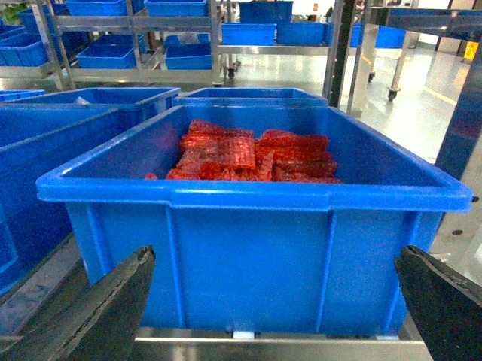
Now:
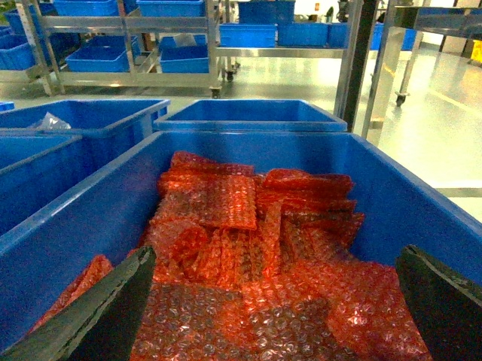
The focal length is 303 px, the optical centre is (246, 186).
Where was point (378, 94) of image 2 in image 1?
[358, 81]
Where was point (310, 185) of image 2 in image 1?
[296, 142]
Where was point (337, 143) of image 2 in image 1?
[319, 113]
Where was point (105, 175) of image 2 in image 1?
[150, 123]
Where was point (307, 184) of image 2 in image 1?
[294, 141]
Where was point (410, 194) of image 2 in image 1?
[361, 136]
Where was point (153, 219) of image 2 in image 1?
[179, 163]
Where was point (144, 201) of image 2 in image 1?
[171, 152]
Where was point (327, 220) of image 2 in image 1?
[308, 167]
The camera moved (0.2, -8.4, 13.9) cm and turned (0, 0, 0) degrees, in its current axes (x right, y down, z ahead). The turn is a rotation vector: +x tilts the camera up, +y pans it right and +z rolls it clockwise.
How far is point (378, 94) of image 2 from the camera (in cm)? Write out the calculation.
In image 1: (358, 81)
Lens distortion: small
Corrected for the turn = (358, 81) rotated by (0, 0, 0) degrees = (358, 81)
Shift in x = 358 − 378 = -20 px
Pixels from centre = 358 − 246 = 112 px
Depth = (focal length × move right − pixels from centre × move ahead) ÷ shift = (303 × 0.2 − 112 × 13.9) ÷ (-20) = (60.6 − 1556.8) ÷ (-20) = -1496.2 ÷ (-20) = 74.8 cm
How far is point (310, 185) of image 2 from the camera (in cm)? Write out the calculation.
In image 1: (296, 142)
Lens distortion: small
Corrected for the turn = (296, 142) rotated by (0, 0, 0) degrees = (296, 142)
Shift in y = 142 − 185 = -43 px
Pixels from centre = 142 − 186 = -44 px
Depth = (focal length × move down − pixels from centre × move ahead) ÷ shift = (303 × (-8.4) − (-44) × 13.9) ÷ (-43) = (-2545.2 − (-611.6)) ÷ (-43) = -1933.6 ÷ (-43) = 45.0 cm
